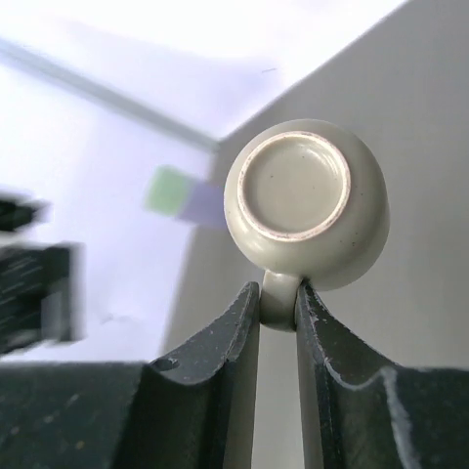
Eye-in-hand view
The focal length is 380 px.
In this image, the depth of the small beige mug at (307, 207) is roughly 13 cm.
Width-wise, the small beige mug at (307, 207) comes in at 6 cm.
